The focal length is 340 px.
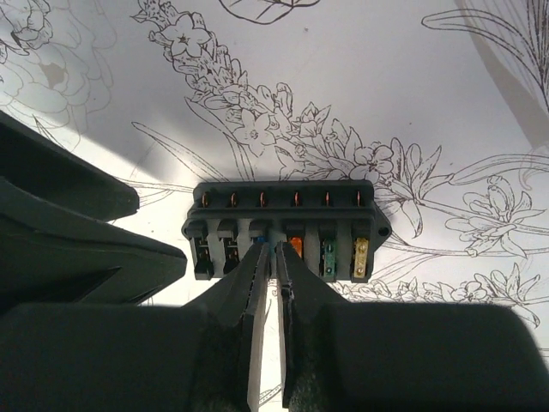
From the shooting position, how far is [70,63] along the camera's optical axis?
0.549 ft

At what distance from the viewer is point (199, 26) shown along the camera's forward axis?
154mm

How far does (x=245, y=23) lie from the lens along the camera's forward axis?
15.2 centimetres

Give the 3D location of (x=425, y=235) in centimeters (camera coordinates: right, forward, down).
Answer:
(8.1, 18.4, 1.5)

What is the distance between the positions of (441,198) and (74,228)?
0.538 feet

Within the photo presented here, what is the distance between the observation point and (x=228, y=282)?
94 millimetres

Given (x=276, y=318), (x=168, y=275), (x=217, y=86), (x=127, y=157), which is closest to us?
(x=168, y=275)

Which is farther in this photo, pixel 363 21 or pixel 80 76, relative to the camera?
pixel 80 76

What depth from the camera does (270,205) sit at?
16.7 cm

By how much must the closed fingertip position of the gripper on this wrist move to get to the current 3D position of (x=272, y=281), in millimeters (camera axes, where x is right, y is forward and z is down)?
(3, 55, 26)

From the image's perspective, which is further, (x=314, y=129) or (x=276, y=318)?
(x=276, y=318)

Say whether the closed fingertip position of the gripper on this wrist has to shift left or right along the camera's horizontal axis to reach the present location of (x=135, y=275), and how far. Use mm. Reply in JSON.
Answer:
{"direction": "left", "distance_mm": 48}

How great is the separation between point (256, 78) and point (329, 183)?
0.06 m

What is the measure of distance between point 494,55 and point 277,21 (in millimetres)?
97

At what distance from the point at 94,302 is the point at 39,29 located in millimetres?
138

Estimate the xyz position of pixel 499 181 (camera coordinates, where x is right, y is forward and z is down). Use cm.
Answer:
(11.2, 16.8, -1.3)

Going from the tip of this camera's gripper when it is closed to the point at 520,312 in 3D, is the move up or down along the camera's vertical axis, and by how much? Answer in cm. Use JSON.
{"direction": "down", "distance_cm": 4.4}

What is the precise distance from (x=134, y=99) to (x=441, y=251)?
18.3cm

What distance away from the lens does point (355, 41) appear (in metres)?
0.15

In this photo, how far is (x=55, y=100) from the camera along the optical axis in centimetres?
17.6

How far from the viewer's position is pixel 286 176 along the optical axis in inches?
7.04

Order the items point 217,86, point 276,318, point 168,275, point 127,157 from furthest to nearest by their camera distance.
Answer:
point 276,318 > point 127,157 > point 217,86 > point 168,275

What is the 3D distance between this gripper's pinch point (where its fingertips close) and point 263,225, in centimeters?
1.4

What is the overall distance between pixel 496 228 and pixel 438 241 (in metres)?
0.03

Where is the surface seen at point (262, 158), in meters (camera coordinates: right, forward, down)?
(-0.007, 0.176, -0.026)

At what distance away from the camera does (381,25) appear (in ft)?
0.48
